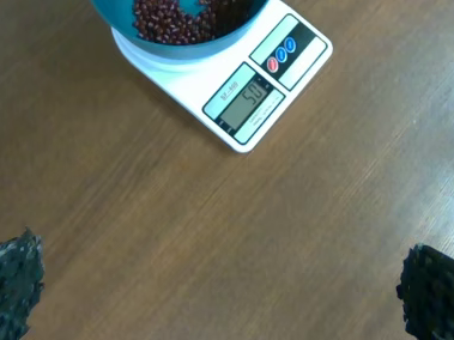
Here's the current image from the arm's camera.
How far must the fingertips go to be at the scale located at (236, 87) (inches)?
12.0 inches
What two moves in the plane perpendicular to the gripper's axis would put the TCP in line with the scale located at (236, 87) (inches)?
right: 0.3 inches, down: 2.6 inches
